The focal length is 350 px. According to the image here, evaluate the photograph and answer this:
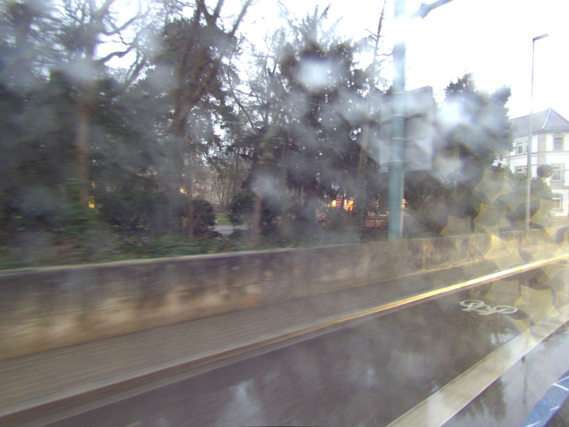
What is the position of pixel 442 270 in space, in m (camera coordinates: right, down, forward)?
(3.85, 1.33, 8.63)

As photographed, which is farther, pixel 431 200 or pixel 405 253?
pixel 431 200

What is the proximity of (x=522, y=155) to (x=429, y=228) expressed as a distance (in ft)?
161

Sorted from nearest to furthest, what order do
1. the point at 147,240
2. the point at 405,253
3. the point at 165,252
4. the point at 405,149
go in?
the point at 165,252
the point at 405,253
the point at 405,149
the point at 147,240

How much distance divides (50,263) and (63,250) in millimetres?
733

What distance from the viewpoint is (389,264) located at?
732 cm

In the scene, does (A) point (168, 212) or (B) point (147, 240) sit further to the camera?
(A) point (168, 212)

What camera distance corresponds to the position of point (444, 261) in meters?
8.94

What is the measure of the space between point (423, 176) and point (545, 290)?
34.9ft

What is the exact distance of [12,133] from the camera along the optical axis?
17.7 ft

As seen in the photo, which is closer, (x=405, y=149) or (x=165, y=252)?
(x=165, y=252)

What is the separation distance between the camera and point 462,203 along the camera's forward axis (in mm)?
13274

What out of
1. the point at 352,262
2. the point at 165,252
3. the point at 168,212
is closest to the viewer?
the point at 165,252

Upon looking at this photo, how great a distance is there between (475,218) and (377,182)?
178 inches

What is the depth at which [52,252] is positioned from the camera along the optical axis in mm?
5615

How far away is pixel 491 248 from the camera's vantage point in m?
10.9

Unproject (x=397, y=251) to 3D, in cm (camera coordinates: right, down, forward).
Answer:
(240, 78, 753)

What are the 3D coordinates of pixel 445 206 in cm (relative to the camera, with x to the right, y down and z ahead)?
(573, -22, 1264)

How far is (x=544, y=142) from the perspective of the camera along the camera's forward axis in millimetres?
47148

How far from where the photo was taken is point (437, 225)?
12504mm

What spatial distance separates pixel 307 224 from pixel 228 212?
150 inches

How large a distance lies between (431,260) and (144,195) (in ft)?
31.0

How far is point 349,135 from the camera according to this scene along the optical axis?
13.7 metres
